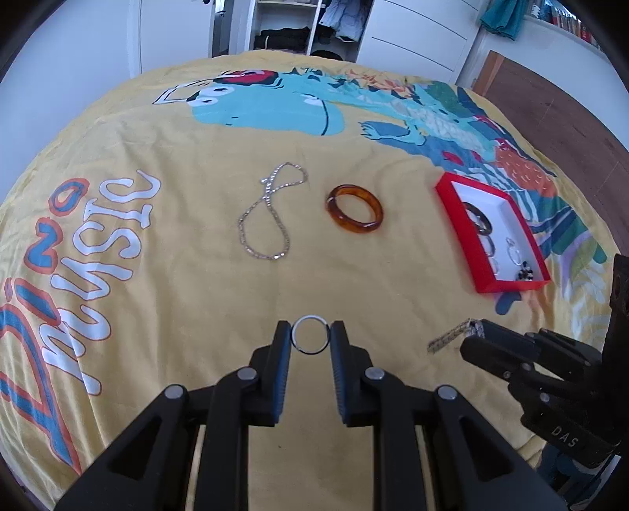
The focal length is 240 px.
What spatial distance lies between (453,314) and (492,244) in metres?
0.189

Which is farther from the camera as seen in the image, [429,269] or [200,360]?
[429,269]

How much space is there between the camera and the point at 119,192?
240mm

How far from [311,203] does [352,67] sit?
39.76 inches

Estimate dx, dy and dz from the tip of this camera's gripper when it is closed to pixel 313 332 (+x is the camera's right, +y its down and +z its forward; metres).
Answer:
(0.002, 0.024, 0.075)

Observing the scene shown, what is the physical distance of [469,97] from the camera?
0.710 m

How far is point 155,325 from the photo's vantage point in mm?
175

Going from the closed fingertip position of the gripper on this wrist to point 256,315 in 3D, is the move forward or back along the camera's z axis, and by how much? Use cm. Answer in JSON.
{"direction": "forward", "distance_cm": 7.4}

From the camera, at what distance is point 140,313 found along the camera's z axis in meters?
0.176

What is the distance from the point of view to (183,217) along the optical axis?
24.5 centimetres

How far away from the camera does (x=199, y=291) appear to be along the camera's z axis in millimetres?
205

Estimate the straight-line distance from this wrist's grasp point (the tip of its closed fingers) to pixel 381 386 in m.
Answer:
0.063

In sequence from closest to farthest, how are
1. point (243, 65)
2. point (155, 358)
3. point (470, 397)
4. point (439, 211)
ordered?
point (155, 358)
point (470, 397)
point (439, 211)
point (243, 65)

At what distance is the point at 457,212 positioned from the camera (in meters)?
0.314

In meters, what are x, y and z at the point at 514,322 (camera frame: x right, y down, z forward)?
(0.289, 0.082, 0.246)

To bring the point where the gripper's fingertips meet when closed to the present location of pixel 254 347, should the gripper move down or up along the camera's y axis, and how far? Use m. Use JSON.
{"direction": "down", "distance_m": 0.033}

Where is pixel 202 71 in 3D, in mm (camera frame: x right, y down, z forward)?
(-387, -686, 581)

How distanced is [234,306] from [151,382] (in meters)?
0.103

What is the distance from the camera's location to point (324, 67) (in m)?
0.713

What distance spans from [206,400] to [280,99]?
574 mm

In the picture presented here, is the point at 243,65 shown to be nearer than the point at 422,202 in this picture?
No

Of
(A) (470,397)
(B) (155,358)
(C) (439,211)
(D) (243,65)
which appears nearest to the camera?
(B) (155,358)

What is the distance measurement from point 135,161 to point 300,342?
1.159 ft

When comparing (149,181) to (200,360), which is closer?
(200,360)

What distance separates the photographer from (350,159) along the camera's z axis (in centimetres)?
35.2

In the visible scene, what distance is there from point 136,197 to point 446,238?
0.422 metres

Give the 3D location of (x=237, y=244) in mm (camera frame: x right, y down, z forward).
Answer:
(-77, -21, 241)
